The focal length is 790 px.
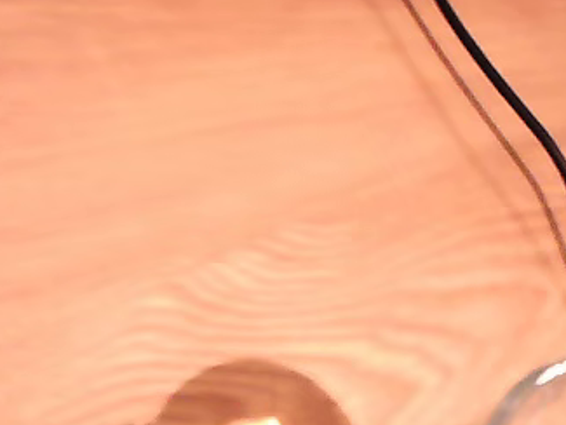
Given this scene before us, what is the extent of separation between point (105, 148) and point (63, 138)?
0.49 inches

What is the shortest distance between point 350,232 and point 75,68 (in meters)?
0.10

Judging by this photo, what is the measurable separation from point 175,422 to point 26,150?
0.292 feet

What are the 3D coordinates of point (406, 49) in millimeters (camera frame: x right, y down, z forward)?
(49, -64, 324)

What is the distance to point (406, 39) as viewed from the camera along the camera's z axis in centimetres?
32.8

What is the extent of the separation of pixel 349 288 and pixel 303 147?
5.4cm

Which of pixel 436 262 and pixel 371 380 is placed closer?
pixel 371 380

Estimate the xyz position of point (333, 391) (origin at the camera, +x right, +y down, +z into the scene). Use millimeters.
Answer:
(15, 52, 227)

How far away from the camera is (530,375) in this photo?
0.860 ft

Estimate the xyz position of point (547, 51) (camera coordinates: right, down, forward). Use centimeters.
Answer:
(11.7, -7.1, 36.6)

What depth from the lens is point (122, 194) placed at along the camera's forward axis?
0.23 meters

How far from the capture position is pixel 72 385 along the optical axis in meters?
0.20

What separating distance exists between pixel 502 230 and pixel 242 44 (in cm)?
11.6

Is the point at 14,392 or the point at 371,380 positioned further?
the point at 371,380

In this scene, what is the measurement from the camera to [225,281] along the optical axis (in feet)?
0.76

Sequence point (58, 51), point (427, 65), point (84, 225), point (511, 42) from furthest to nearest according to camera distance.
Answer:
1. point (511, 42)
2. point (427, 65)
3. point (58, 51)
4. point (84, 225)

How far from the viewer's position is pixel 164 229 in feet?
0.76

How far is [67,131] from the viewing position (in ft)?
0.77

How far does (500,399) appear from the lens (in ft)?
0.83

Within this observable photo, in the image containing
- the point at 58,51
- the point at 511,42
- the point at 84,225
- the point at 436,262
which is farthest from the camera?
the point at 511,42

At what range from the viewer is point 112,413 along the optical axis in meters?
0.20

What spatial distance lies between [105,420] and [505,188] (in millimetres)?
182

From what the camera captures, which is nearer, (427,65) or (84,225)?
(84,225)
